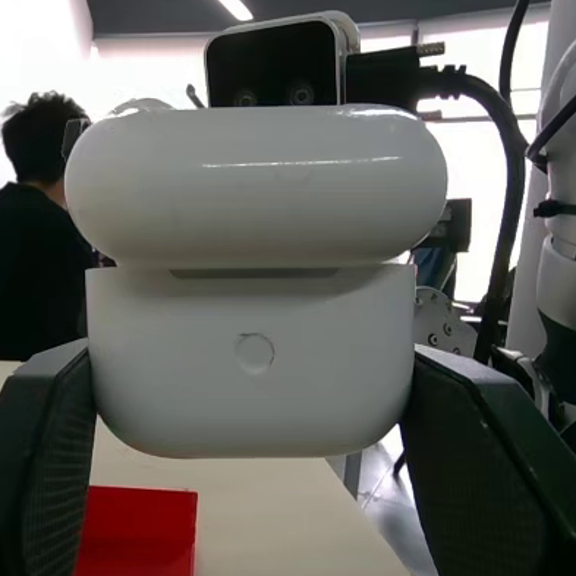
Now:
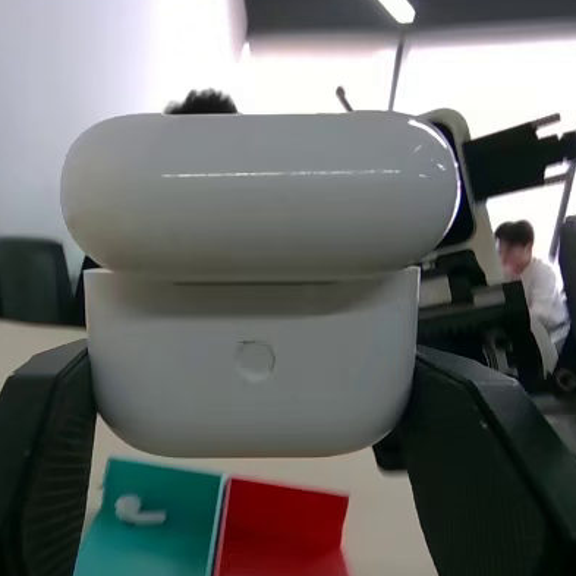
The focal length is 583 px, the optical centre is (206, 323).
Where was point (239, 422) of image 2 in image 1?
moved
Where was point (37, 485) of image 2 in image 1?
on the gripper
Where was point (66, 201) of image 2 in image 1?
moved
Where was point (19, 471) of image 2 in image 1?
on the gripper
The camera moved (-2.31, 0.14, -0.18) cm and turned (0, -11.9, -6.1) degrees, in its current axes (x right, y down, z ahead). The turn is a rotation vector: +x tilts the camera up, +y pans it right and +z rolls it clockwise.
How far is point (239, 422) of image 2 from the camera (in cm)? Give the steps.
In image 1: it moved, so can't triangulate
Depth by eye ≈ 8.6 cm
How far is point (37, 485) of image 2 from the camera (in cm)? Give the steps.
In image 1: it moves with the camera, so can't triangulate
Depth by eye ≈ 6.5 cm
